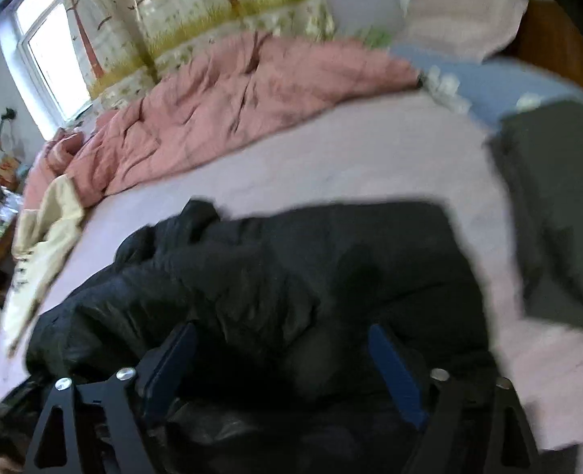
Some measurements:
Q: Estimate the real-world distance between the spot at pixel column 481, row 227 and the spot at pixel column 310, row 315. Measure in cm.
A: 18.0 centimetres
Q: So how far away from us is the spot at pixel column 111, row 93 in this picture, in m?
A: 0.770 metres
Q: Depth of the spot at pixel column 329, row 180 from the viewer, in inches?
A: 11.6 inches
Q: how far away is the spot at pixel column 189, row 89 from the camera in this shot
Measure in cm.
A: 52.5 centimetres
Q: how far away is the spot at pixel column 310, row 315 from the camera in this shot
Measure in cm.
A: 16.4 centimetres
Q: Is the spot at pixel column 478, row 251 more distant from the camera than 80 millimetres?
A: yes
